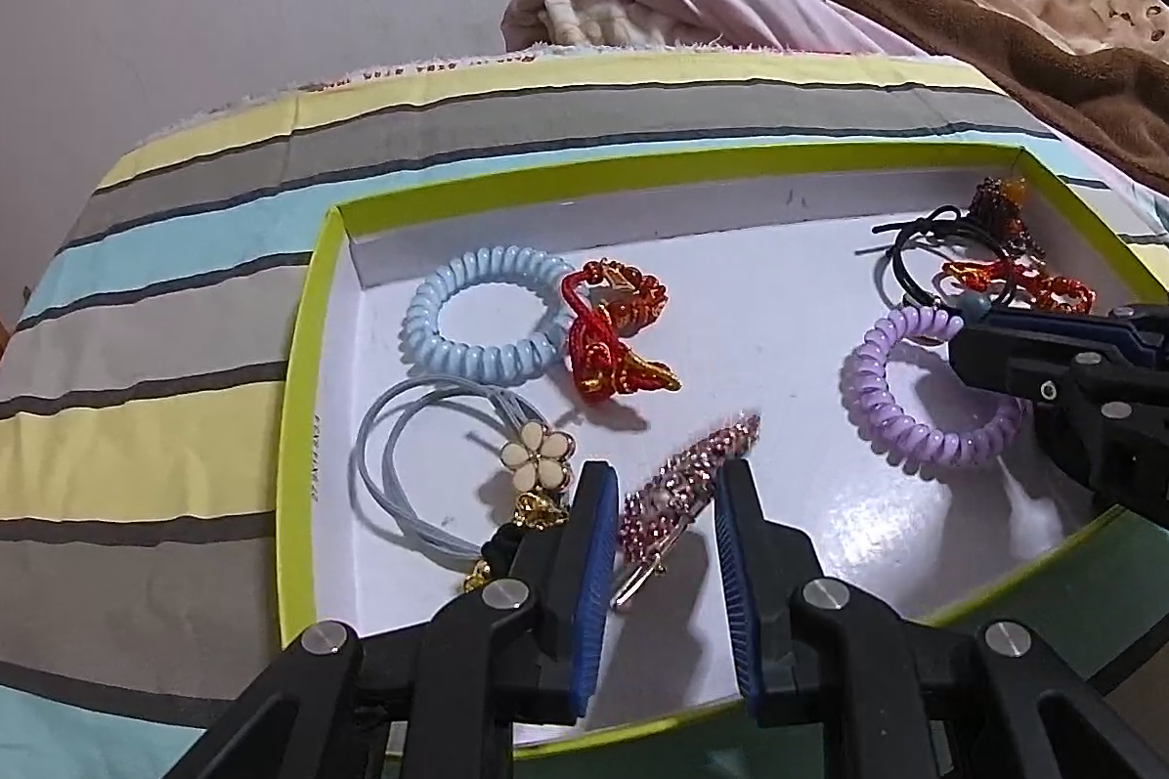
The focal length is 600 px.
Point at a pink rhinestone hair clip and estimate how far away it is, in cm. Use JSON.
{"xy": [680, 488], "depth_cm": 13.0}
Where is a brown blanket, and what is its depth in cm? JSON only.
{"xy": [1099, 61], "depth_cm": 48.8}
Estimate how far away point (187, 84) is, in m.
0.748
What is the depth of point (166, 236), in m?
0.190
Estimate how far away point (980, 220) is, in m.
0.223
